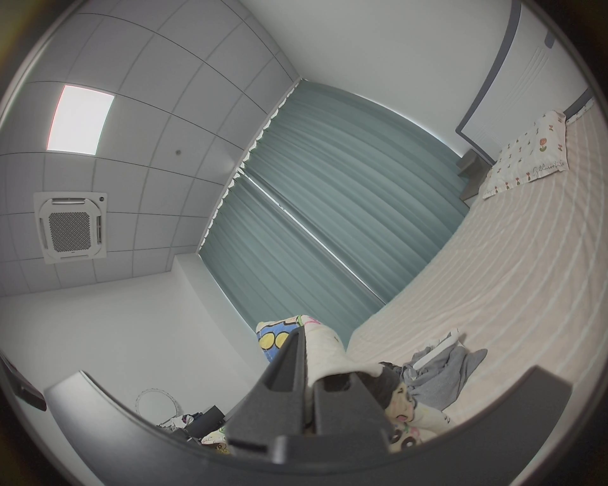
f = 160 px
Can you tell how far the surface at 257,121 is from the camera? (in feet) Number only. 6
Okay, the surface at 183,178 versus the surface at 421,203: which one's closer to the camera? surface at 421,203
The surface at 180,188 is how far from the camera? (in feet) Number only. 6
